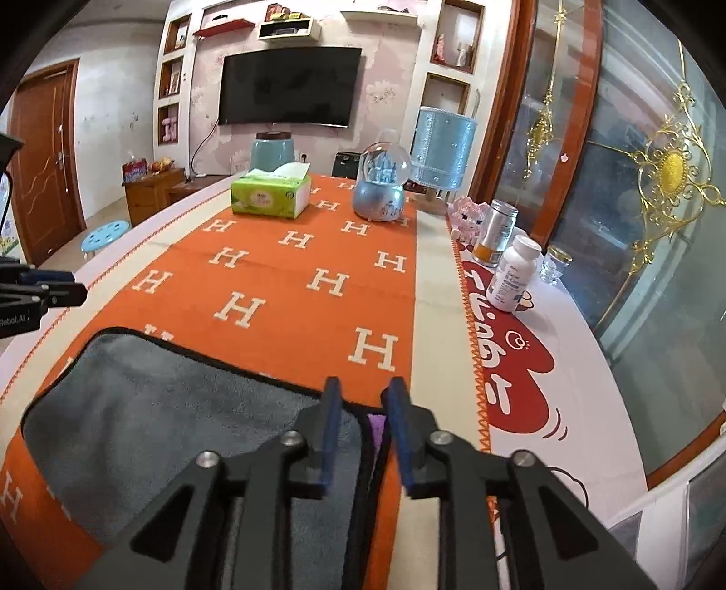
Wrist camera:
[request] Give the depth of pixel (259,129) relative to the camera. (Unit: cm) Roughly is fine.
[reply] Approximately 171 centimetres.
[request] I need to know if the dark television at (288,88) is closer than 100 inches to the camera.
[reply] Yep.
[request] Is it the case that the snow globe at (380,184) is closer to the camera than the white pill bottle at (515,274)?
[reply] Nope.
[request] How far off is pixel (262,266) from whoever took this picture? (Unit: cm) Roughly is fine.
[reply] Approximately 34 centimetres.
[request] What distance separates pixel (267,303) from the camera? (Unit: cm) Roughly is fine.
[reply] Approximately 29 centimetres.
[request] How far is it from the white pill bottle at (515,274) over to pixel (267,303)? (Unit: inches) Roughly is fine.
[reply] Approximately 12 inches.
